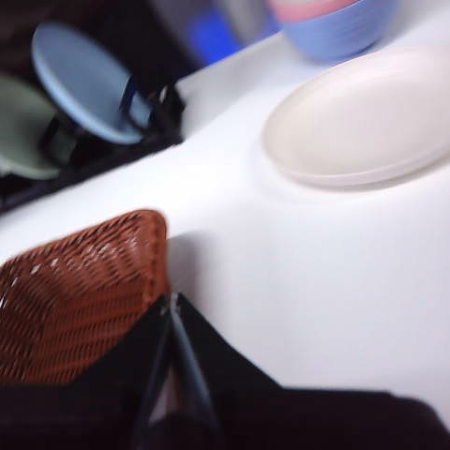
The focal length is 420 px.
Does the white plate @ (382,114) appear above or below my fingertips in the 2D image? Above
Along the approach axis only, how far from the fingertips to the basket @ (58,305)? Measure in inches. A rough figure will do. 10 inches
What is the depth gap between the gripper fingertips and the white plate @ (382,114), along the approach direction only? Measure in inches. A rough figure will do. 12 inches
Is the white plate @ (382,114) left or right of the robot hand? Right
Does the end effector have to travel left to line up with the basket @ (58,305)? Yep
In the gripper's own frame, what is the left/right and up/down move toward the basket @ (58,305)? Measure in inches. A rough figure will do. Left by 4 inches, then down by 6 inches
